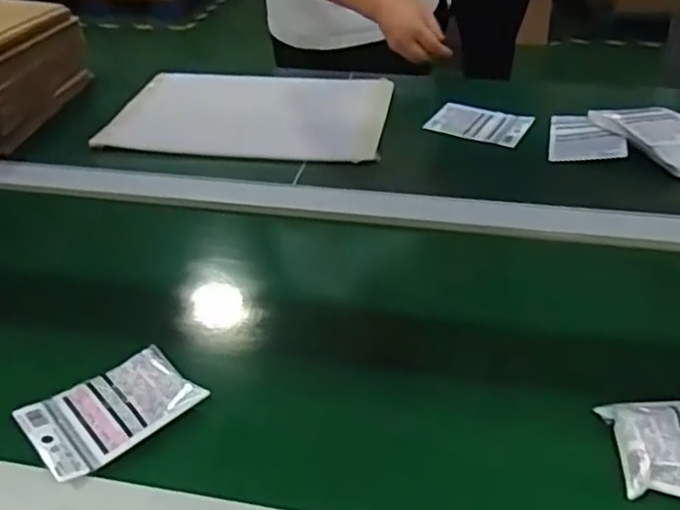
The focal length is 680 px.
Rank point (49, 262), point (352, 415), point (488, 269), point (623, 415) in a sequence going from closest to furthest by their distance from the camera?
point (623, 415), point (352, 415), point (49, 262), point (488, 269)

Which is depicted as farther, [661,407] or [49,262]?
[49,262]

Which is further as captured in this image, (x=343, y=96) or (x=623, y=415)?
(x=343, y=96)

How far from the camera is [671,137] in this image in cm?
88.1

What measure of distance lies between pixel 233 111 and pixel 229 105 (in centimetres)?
1.6

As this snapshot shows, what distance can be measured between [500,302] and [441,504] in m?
0.68

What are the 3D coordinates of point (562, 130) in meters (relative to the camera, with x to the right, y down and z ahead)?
(0.319, -0.179, 0.973)

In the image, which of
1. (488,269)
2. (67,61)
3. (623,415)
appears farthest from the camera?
(488,269)

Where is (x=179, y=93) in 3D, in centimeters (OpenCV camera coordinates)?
(-26.1, -26.3, 110.6)

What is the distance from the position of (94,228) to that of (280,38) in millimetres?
551

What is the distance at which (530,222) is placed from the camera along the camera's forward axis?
94.1cm

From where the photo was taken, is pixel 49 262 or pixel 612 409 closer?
pixel 612 409

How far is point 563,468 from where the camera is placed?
79.2 centimetres

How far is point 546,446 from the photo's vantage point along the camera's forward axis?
80.3 cm

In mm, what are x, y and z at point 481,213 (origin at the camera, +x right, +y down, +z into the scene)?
(200, -58, 956)

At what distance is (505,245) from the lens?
1397 millimetres

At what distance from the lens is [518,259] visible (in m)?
1.39

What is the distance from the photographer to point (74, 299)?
0.98 m

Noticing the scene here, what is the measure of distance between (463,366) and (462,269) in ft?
1.92

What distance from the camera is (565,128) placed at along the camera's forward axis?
3.202 feet

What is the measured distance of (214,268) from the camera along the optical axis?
1.39 m

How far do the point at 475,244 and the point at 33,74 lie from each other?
2.890 feet

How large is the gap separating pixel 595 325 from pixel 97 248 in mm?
942
